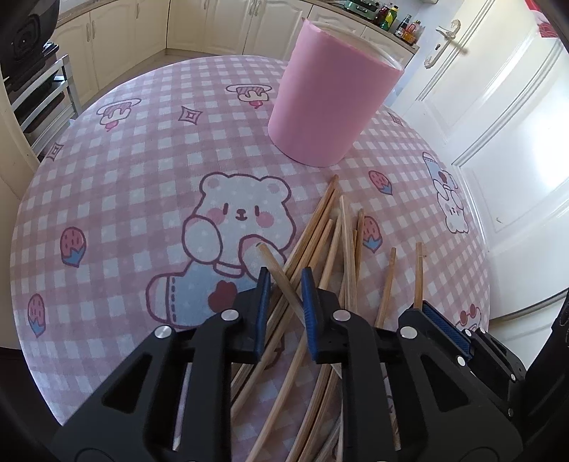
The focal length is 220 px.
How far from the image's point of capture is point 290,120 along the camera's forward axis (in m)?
0.159

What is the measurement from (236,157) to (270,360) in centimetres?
14.7

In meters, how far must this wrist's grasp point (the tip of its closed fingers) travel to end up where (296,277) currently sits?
0.007

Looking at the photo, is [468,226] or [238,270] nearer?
[238,270]

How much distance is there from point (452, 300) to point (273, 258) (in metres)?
0.193

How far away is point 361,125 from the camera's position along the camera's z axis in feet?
0.511

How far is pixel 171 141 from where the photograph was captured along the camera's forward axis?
0.157 metres

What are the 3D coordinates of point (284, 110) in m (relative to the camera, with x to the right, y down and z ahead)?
(-0.001, -0.085, 0.158)

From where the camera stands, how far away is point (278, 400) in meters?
0.094

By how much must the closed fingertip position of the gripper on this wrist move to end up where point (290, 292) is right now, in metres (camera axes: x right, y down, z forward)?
(0.003, 0.009, -0.005)

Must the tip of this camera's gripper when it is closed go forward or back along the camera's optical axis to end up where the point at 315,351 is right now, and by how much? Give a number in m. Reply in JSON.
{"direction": "back", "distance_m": 0.064}

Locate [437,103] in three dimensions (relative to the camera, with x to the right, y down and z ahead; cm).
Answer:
(46.1, -35.2, 48.3)

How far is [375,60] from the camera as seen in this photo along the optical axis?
97 mm

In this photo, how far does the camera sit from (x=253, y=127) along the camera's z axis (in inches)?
7.46

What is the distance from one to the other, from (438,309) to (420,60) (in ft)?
5.385

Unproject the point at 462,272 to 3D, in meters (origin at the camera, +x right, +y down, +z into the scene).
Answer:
(0.207, 0.063, 0.191)

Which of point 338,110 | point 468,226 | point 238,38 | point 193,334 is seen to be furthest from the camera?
point 238,38

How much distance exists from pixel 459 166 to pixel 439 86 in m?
0.299

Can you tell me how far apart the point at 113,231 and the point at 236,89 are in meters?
0.194

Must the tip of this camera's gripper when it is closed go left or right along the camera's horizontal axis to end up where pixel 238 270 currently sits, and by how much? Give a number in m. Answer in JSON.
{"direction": "left", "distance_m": 0.029}

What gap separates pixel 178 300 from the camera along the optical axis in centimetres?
10.9

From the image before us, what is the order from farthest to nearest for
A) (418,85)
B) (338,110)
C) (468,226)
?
(418,85) → (468,226) → (338,110)

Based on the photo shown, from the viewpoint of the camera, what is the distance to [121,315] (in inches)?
3.63

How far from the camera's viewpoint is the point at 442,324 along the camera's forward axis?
0.098 meters

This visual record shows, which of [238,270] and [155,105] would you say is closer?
[238,270]

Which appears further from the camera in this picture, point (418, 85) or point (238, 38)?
point (238, 38)

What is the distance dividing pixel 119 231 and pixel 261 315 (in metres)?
0.109
